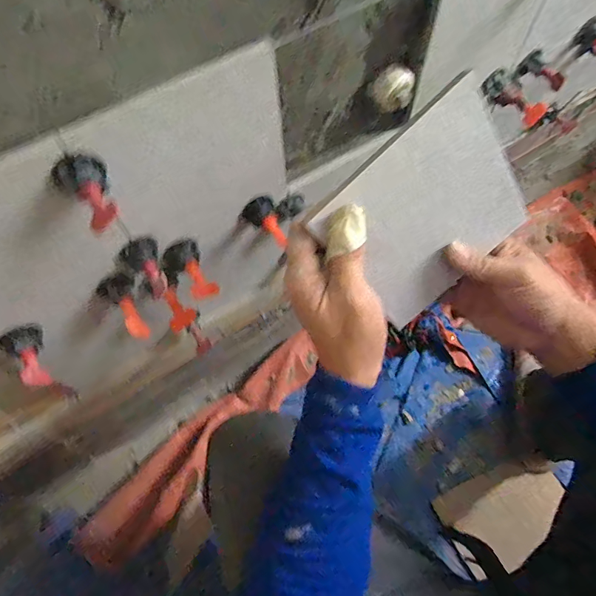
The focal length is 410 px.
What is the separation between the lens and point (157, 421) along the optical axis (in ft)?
2.71

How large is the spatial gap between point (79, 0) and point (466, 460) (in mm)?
895

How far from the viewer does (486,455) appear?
829 mm

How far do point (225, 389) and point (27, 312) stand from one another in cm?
55.8

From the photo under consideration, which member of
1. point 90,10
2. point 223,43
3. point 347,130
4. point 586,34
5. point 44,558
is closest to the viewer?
point 90,10

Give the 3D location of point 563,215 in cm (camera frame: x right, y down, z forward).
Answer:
(64.4, -20.0, 100.0)

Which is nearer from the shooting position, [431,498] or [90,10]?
[90,10]

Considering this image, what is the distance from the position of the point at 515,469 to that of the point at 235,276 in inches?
27.56

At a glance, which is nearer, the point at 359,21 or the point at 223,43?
the point at 223,43

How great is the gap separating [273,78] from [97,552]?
0.78 m

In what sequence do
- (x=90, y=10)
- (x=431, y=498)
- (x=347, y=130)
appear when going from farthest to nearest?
(x=431, y=498) → (x=347, y=130) → (x=90, y=10)

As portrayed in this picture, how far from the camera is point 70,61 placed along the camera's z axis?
226mm

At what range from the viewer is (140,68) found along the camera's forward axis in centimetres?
25.0

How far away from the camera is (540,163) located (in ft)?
3.22

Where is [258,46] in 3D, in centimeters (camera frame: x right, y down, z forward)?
(-2.7, -16.9, 27.8)

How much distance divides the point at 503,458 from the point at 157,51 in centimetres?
89.4

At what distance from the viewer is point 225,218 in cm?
39.1

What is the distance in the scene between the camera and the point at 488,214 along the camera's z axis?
13.54 inches

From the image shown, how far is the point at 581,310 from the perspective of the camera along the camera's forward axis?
34.2cm

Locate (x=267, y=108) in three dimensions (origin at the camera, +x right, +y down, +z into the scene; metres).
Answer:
(-0.024, -0.145, 0.315)

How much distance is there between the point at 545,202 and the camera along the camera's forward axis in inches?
41.69

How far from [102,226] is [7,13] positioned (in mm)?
109

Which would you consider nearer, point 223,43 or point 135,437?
point 223,43
